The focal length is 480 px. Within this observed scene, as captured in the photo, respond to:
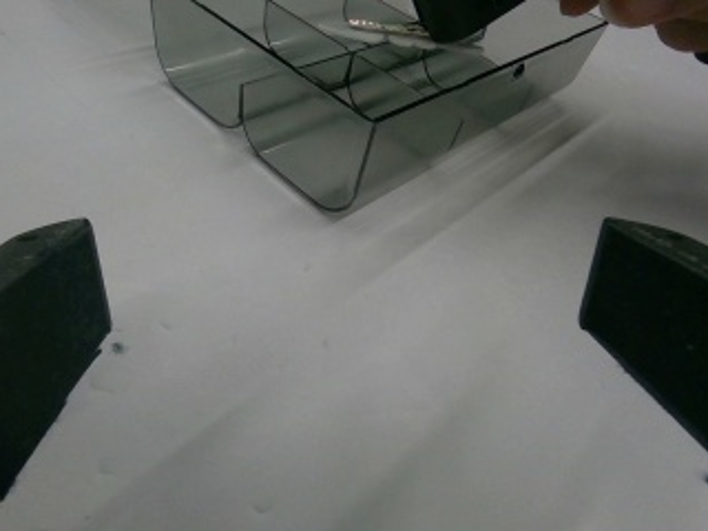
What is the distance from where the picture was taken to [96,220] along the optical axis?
0.501ft

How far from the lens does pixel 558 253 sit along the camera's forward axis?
195mm

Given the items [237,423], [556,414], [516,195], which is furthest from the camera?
[516,195]

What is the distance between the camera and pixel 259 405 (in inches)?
4.95

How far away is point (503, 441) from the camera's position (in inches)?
5.38

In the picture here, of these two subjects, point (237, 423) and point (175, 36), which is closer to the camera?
point (237, 423)

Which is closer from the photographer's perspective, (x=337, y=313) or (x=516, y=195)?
(x=337, y=313)

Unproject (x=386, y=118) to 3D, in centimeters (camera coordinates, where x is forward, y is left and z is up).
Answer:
(14.4, -0.9, 4.4)

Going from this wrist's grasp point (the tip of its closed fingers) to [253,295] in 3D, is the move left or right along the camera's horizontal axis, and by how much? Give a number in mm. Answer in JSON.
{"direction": "left", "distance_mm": 29}

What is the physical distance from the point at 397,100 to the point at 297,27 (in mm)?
60

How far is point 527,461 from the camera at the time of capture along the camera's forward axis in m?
0.14

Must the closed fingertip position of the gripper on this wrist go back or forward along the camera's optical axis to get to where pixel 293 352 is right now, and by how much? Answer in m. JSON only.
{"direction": "forward", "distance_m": 0.031}

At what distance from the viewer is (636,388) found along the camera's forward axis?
0.16m

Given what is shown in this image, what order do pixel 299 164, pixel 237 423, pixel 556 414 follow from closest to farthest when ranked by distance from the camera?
pixel 237 423, pixel 556 414, pixel 299 164

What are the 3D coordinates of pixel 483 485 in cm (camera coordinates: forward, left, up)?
(12.7, -3.3, -5.7)

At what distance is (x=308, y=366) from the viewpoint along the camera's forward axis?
0.449ft

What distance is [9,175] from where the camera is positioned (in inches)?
6.14

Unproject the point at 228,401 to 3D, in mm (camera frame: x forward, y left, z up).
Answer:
(125, 33, -36)

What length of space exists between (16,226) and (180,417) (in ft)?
0.28

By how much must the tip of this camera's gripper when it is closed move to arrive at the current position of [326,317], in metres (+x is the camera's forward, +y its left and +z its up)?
(0.041, 0.006, -0.021)

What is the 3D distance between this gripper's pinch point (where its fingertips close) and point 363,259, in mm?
61

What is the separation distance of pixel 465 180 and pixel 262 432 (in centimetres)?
14.0

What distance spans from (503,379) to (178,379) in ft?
0.31

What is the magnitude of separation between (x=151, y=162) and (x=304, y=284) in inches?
3.06

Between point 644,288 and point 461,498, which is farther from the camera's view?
point 461,498

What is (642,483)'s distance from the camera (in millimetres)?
139

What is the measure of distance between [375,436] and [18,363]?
0.295 ft
